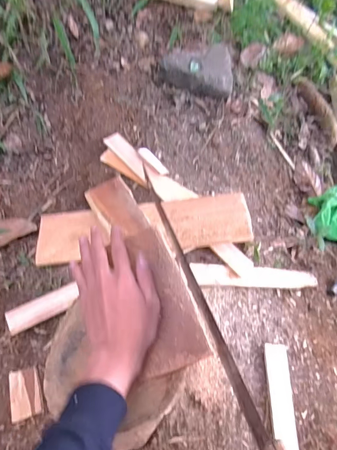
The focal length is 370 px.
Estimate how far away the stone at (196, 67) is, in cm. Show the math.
Opposite edges: (159, 70), (232, 70)
Physical span ≈ 17.1 cm
Apparent span = 232 − 159 = 73 px
Distance = focal length × physical span ÷ apparent span = 370 × 17.1 ÷ 73 = 86.7 cm
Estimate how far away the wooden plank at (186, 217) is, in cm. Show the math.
Opposite edges: (37, 242), (251, 217)
Physical span ≈ 40.8 cm
Apparent span = √((251 − 37)² + (242 − 217)²) = 215 px
Distance = focal length × physical span ÷ apparent span = 370 × 40.8 ÷ 215 = 70.2 cm
